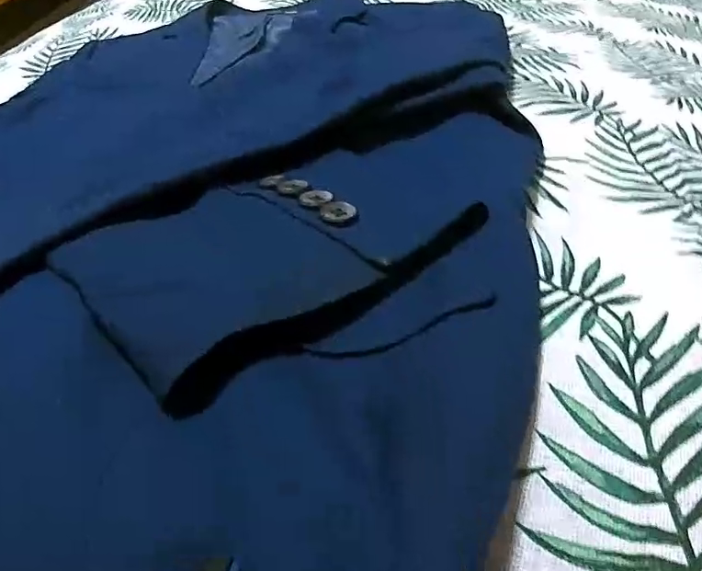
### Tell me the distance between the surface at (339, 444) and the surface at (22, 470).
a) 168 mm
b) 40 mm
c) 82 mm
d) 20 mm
c) 82 mm

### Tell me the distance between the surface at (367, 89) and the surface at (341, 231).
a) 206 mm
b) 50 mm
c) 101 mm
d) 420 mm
c) 101 mm

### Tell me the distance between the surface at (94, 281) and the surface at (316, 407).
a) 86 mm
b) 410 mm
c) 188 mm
a) 86 mm

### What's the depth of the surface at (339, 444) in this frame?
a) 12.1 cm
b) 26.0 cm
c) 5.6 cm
a) 12.1 cm

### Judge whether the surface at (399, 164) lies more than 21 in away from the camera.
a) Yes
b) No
b) No

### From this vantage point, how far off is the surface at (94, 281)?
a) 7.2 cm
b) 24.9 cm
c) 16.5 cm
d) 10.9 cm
c) 16.5 cm

